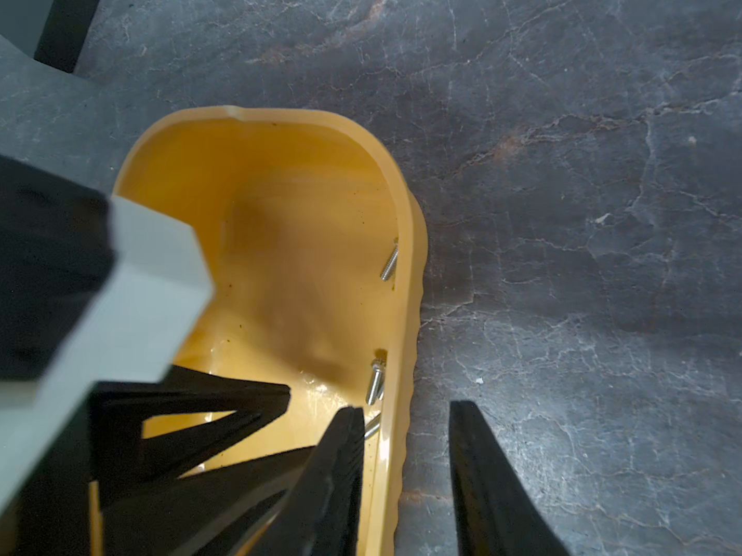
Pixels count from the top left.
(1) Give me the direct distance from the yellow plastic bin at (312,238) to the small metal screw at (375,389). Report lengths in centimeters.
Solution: Straight line: 9.1 cm.
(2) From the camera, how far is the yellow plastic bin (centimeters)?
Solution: Somewhere near 21.5 cm.
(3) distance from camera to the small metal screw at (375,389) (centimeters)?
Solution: 19.2 cm.
